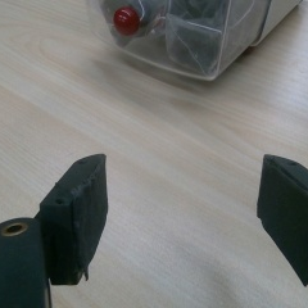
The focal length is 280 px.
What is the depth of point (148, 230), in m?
0.152
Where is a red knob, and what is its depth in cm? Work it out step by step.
Pixel: (125, 19)
Edge pixels: (113, 21), (139, 21)
Apparent span = 139 - 113 = 26 px
True span ≈ 1.6 cm
Depth = focal length × true span / apparent span = 280 × 1.6 / 26 = 17.2 cm
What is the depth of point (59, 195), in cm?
7.2
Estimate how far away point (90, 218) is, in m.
0.080
